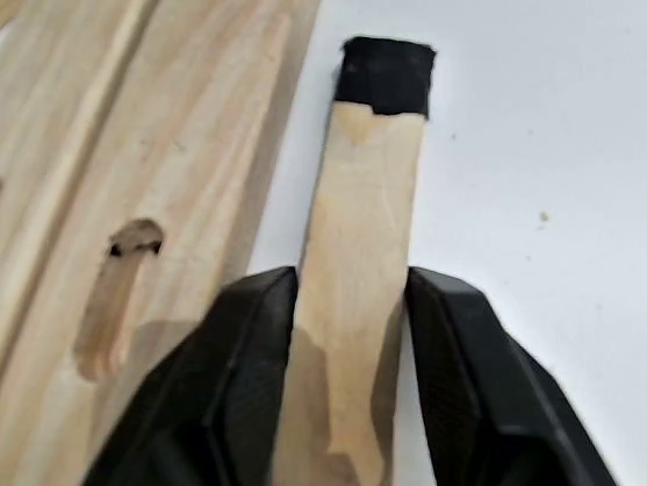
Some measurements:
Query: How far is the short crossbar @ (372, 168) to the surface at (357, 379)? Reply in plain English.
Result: The distance is about 0.062 meters.
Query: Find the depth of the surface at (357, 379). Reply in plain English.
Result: 0.085 meters from the camera.
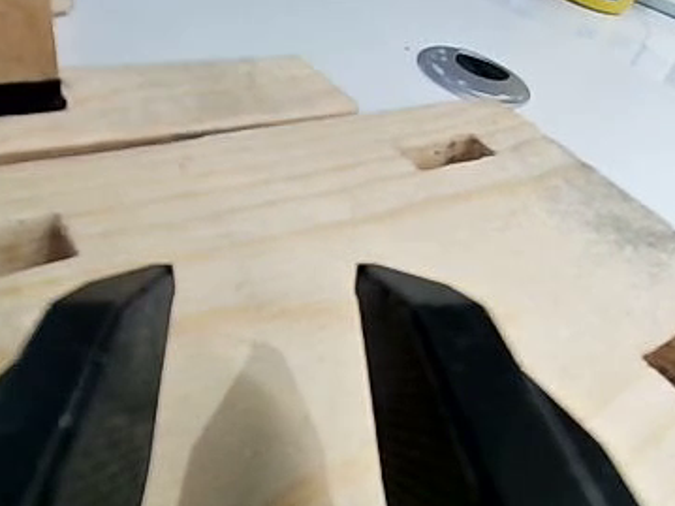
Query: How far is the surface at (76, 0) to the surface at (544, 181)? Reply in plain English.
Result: The distance is about 0.202 meters.
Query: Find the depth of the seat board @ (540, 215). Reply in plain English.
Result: 0.177 meters from the camera.
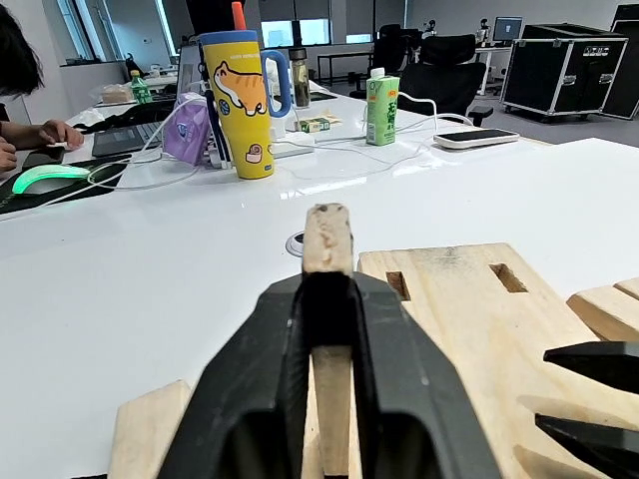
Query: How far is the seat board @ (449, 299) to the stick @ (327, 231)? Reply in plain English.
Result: The distance is about 0.166 meters.
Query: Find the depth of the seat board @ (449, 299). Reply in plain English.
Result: 0.218 meters from the camera.
